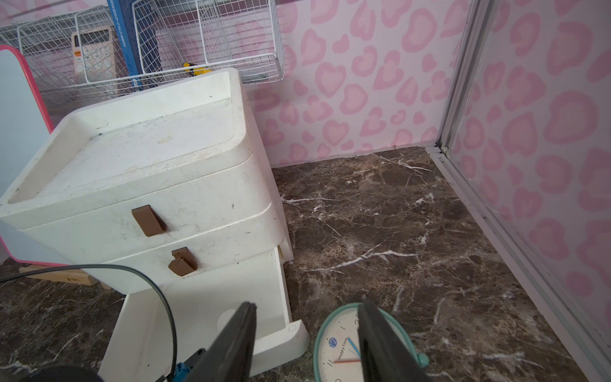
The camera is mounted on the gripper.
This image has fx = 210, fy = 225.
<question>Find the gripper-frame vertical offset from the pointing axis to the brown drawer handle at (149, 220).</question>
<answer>In the end effector's frame, the vertical correction needed to align with the brown drawer handle at (149, 220) is 0.05 m down.</answer>
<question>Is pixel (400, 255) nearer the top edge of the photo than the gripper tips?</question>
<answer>Yes.</answer>
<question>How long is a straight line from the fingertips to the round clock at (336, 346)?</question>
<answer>The gap from the gripper tips to the round clock at (336, 346) is around 0.23 m.</answer>
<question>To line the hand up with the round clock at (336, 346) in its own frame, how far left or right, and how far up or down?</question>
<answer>To center the round clock at (336, 346) on the tool axis, the gripper moves 0.04 m right and 0.20 m down.</answer>
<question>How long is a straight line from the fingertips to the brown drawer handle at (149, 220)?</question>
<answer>The gap from the gripper tips to the brown drawer handle at (149, 220) is around 0.23 m.</answer>
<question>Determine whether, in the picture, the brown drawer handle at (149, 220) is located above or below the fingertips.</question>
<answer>In the picture, the brown drawer handle at (149, 220) is above the fingertips.</answer>
